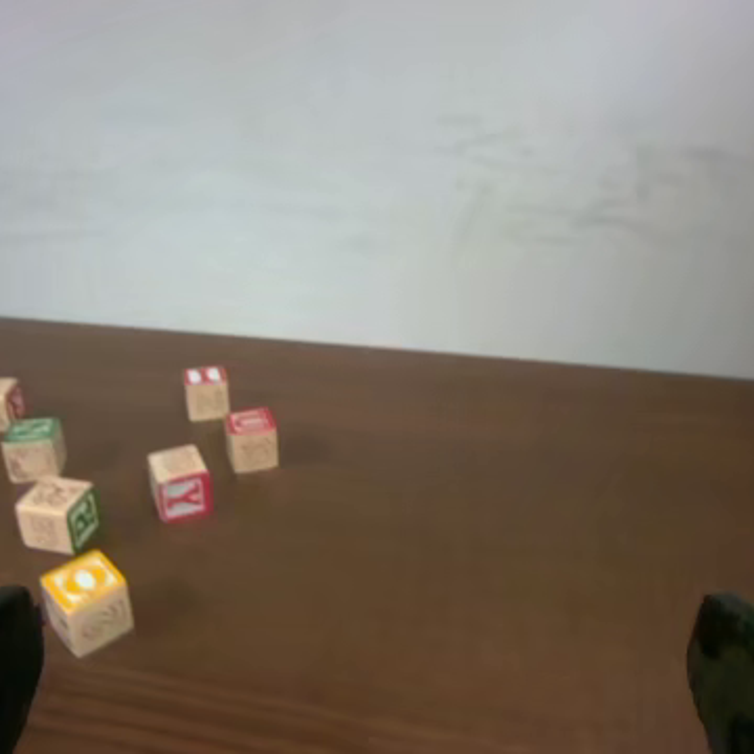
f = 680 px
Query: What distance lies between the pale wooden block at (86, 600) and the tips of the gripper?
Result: Approximately 0.256 m.
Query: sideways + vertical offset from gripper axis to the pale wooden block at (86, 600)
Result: Left 0.127 m and down 0.150 m.
